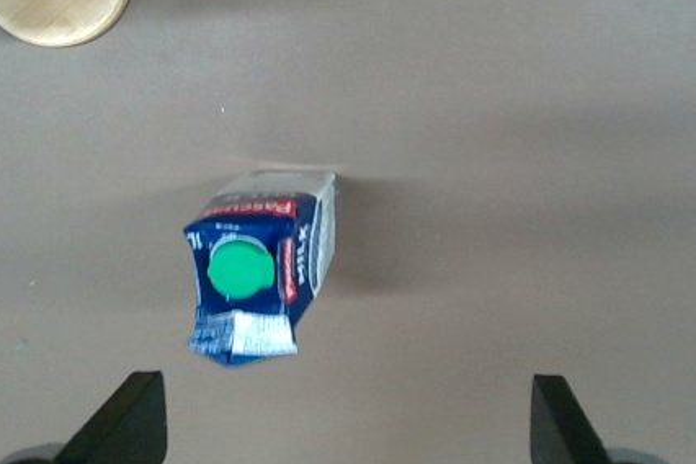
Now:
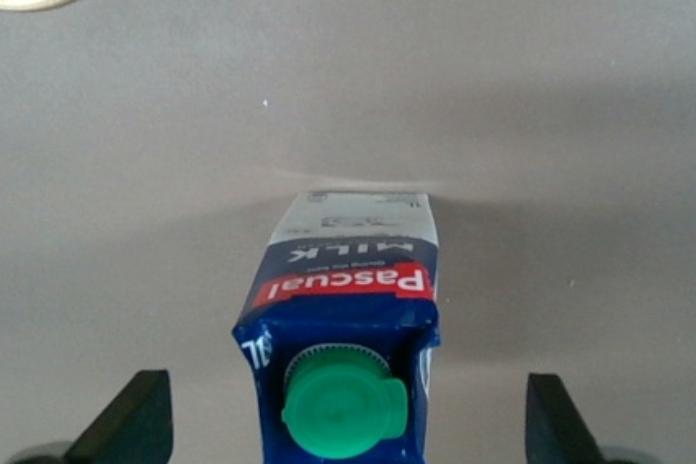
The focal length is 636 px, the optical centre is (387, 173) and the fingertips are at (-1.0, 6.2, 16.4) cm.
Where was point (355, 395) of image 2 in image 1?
[245, 262]
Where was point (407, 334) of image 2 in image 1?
[276, 233]
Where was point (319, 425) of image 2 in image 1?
[226, 278]
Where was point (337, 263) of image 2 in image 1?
[247, 201]
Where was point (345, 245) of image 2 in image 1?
[257, 194]
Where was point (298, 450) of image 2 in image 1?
[215, 292]
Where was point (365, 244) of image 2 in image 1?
[268, 194]
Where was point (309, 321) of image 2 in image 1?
[226, 226]
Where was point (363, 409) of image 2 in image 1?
[249, 269]
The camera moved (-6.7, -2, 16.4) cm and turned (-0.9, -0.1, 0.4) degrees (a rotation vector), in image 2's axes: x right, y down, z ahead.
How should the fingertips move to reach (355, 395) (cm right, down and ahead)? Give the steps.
In image 1: (245, 262)
Lens distortion: small
Corrected for the turn = (245, 262) rotated by (0.9, 0.1, -0.4) degrees = (247, 253)
Shift in y = 253 − 395 = -142 px
Pixels from centre = 253 − 173 = 80 px
Depth = (focal length × move down − pixels from centre × move ahead) / shift = (636 × (-2) − 80 × 16.4) / (-142) = (-1272 − 1312) / (-142) = -2584 / (-142) = 18.2 cm
Right of the camera = (x − centre x) × depth / focal length = (355 − 387) × 18.2 / 636 = -0.9 cm
Down from the camera = (y − centre y) × depth / focal length = (395 − 173) × 18.2 / 636 = 6.4 cm
From the fingertips = (right, down, depth) − fingertips = (-0.9, 6.4, 18.2) − (-1.0, 6.2, 16.4) = (0.1, 0.2, 1.8) cm
Between the fingers? no
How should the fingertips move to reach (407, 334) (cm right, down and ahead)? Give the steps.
In image 1: (276, 233)
Lens distortion: small
Corrected for the turn = (276, 233) rotated by (0.9, 0.1, -0.4) degrees = (278, 224)
Shift in x = 278 − 407 = -129 px
Pixels from centre = 278 − 387 = -109 px
Depth = (focal length × move right − pixels from centre × move ahead) / shift = (636 × (-6.7) − (-109) × 16.4) / (-129) = (-4261.2 − (-1787.6)) / (-129) = -2473.6 / (-129) = 19.2 cm
Right of the camera = (x − centre x) × depth / focal length = (407 − 387) × 19.2 / 636 = 0.6 cm
Down from the camera = (y − centre y) × depth / focal length = (334 − 173) × 19.2 / 636 = 4.9 cm
From the fingertips = (right, down, depth) − fingertips = (0.6, 4.9, 19.2) − (-1.0, 6.2, 16.4) = (1.6, -1.3, 2.8) cm
Between the fingers? no
